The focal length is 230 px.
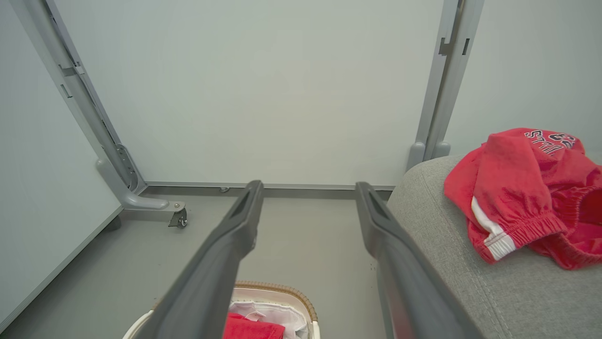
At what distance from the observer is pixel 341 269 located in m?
0.597

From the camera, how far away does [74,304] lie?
56.1 cm

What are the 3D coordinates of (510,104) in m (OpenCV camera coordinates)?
(0.542, -0.165, 0.569)

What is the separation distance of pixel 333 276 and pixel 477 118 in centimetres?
56.3

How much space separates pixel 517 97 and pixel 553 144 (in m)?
0.402

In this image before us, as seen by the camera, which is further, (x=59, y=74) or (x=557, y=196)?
(x=59, y=74)

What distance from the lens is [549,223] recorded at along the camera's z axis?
0.191 m

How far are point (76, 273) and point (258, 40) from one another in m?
0.827

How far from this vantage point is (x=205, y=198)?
34.72 inches

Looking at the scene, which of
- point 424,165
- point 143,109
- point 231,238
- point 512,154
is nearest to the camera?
point 231,238

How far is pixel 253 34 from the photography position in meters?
0.555

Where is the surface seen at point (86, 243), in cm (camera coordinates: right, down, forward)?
(-60.5, 21.2, 63.0)

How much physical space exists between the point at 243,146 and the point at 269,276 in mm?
388

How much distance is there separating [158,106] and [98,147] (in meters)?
0.212

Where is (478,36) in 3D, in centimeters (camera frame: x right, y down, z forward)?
(40.6, -30.3, 50.4)

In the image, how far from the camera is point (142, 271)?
63.6cm

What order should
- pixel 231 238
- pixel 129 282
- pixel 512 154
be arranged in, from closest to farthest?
pixel 231 238 → pixel 512 154 → pixel 129 282

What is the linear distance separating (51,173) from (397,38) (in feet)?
2.946

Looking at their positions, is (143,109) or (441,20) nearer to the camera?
(441,20)

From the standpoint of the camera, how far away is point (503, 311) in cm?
19.6

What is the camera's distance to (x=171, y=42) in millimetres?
581

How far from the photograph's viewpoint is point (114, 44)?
598mm
